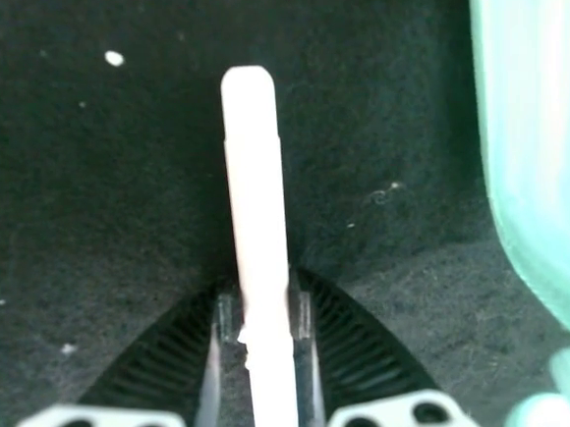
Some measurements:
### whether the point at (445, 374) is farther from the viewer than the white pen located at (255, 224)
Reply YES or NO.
YES

